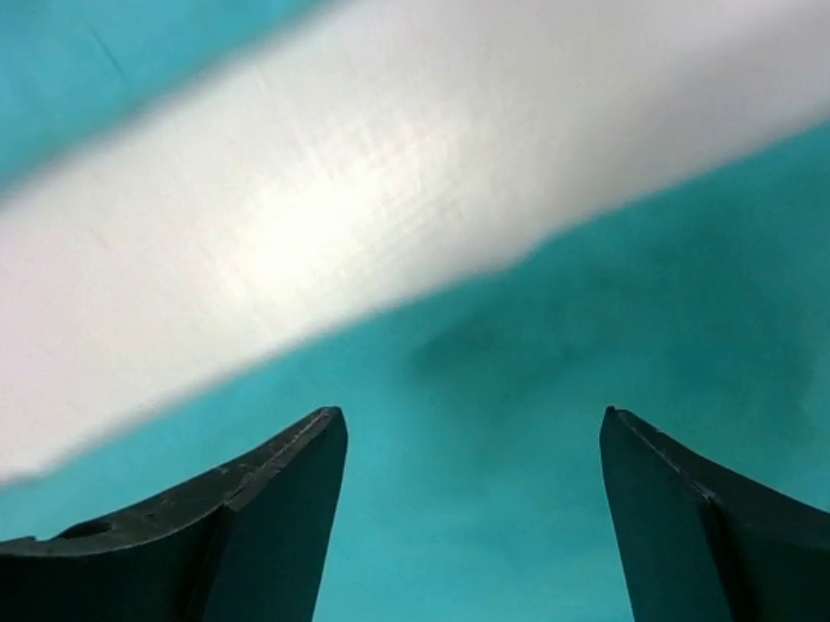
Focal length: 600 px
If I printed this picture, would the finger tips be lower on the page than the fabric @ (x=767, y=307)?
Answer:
yes
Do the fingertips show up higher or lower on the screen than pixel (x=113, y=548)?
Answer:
higher
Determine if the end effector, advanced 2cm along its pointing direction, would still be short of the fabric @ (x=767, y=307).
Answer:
yes
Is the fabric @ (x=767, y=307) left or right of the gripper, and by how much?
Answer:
right by 83mm
